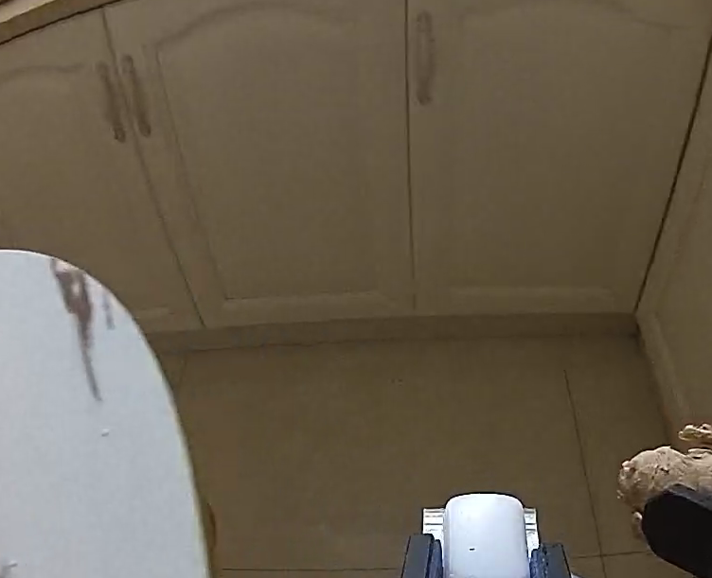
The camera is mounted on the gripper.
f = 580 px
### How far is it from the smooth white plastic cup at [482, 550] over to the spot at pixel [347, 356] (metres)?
Measured in 3D, the distance from the smooth white plastic cup at [482, 550] to the spot at pixel [347, 356] is 1.02 metres.

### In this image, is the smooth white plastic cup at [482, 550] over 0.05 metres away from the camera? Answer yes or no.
yes

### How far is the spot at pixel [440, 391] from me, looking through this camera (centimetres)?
Relative to the camera, the spot at pixel [440, 391] sits at a depth of 105 centimetres.

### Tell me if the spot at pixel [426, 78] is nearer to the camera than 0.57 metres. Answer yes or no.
no

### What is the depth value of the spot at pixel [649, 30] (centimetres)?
The distance between the lens and the spot at pixel [649, 30] is 68 centimetres.

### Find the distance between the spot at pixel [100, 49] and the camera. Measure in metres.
The spot at pixel [100, 49] is at a depth of 0.75 metres.

